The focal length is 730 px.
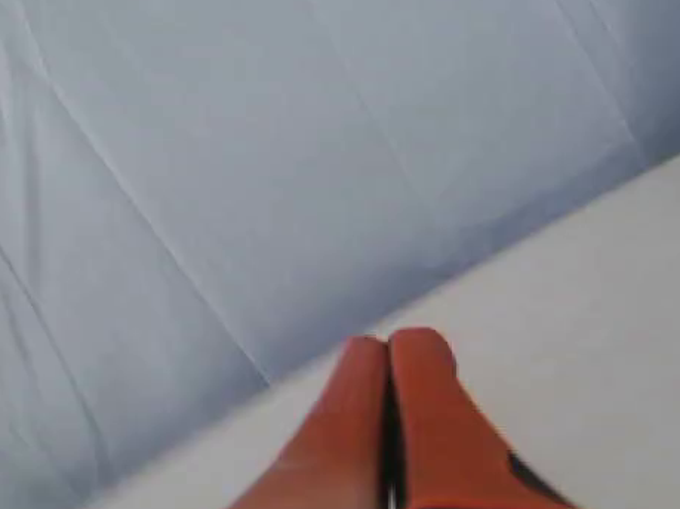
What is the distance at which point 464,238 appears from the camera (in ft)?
2.580

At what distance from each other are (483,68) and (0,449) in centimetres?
63.4

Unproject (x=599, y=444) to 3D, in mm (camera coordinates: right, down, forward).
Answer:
(154, 112, 437)

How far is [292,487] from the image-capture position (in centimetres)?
7.8

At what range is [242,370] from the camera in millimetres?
812

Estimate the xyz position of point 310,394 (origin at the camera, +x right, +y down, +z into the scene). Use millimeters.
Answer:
(-27, 130, 701)

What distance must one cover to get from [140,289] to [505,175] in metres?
0.398

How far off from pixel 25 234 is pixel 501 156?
482mm

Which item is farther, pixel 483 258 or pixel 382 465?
pixel 483 258

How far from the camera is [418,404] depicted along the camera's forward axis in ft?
0.307

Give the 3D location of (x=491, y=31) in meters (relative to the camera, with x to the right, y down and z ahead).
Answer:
(0.151, -0.223, 0.709)

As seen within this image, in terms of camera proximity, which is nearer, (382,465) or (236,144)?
(382,465)

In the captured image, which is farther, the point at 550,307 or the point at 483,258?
the point at 483,258

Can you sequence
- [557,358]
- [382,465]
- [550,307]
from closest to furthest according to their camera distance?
[382,465] → [557,358] → [550,307]

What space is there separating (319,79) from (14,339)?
0.402 meters

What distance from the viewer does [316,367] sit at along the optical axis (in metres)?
0.742

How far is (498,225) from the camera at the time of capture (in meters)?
0.784

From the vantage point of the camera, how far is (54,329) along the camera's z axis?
0.771m

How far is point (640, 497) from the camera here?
1.279ft

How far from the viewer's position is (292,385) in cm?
73.5

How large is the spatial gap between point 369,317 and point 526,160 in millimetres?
240

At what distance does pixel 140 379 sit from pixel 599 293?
485mm

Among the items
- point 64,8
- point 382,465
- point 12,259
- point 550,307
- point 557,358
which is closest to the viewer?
point 382,465
